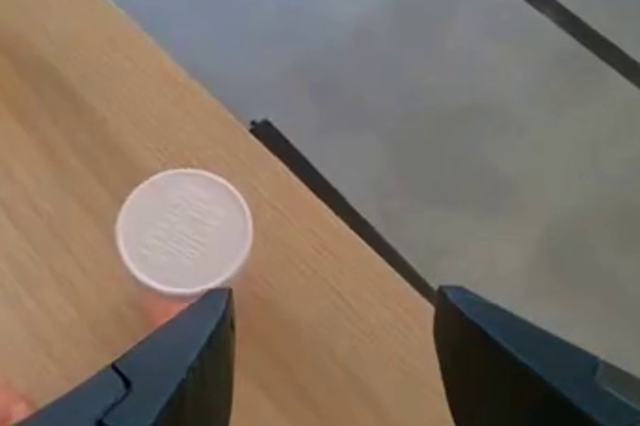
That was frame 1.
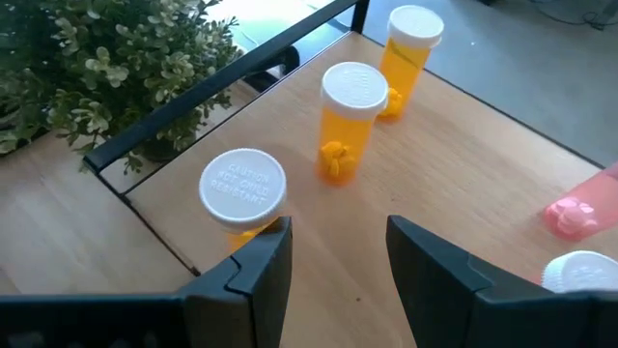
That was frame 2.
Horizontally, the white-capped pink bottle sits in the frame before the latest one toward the left.
